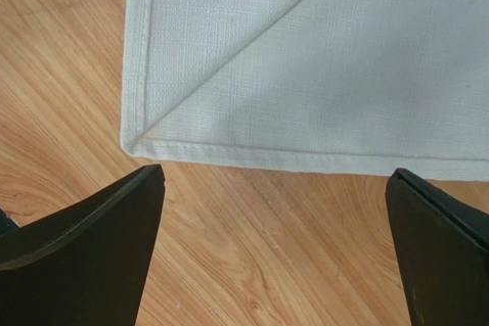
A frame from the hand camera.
Do you know how far the fingertips are from the white cloth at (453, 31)?
About 93 millimeters from the white cloth.

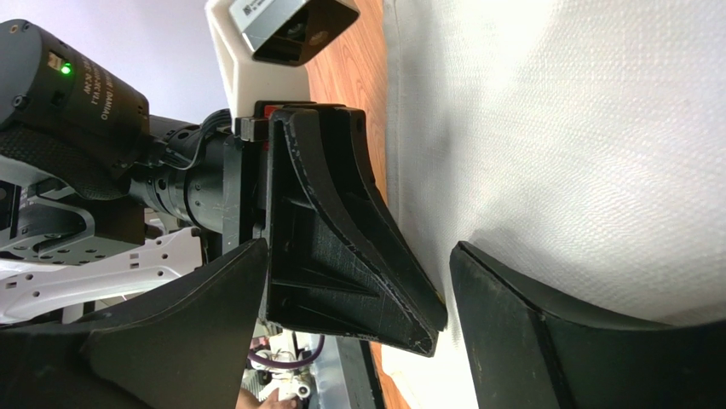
Do you know how far the fingertips are from the white cloth at (556, 135)?
About 81 millimeters from the white cloth at (556, 135).

